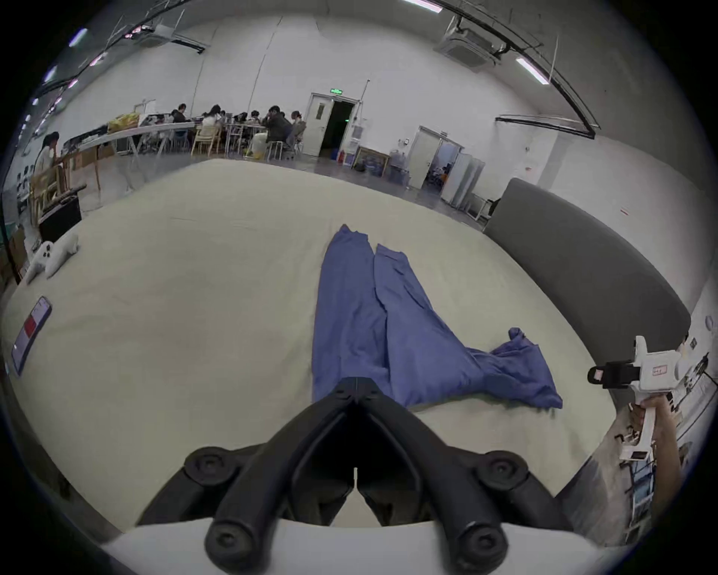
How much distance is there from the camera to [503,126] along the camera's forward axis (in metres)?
5.045

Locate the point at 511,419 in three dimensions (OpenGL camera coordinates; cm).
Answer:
(25.1, -21.5, -24.7)

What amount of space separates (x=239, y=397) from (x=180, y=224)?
461 millimetres

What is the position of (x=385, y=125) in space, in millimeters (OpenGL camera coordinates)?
(825, 5149, -5437)

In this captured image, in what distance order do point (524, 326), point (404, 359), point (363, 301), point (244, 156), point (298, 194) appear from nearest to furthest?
point (404, 359) → point (363, 301) → point (524, 326) → point (298, 194) → point (244, 156)

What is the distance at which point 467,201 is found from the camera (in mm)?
6085

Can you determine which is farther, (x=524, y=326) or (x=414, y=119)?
(x=414, y=119)

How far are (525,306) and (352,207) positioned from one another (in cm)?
75.3

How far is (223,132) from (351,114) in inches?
150.30

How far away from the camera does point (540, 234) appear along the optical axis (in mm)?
907

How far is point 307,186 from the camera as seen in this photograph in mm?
871

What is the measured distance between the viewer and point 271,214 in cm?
54.4

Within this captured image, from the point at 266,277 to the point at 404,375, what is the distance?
0.273m

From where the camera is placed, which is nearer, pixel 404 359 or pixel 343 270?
pixel 404 359

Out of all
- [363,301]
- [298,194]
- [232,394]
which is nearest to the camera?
[232,394]

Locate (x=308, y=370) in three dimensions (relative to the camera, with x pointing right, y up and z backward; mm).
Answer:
(-63, -101, -246)

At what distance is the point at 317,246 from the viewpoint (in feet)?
1.568

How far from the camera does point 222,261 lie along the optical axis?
0.343 metres

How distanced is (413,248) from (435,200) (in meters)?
6.446

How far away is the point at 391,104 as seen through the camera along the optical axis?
195.91 inches

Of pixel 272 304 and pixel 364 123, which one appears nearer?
pixel 272 304

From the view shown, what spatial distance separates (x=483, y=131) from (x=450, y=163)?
183.6 cm

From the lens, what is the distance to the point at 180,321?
228 millimetres
